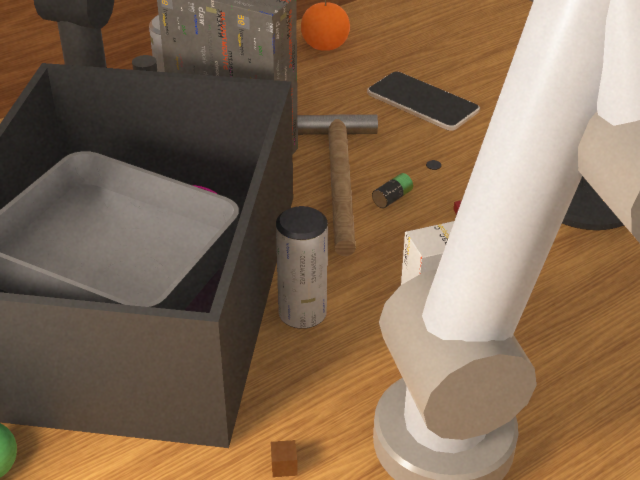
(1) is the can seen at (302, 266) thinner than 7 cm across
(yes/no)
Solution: yes
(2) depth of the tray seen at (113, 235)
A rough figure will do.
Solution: 106 cm or so.
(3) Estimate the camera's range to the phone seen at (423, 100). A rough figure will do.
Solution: The camera is 144 cm from the phone seen at (423, 100).
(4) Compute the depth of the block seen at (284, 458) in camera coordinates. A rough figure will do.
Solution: About 93 cm.
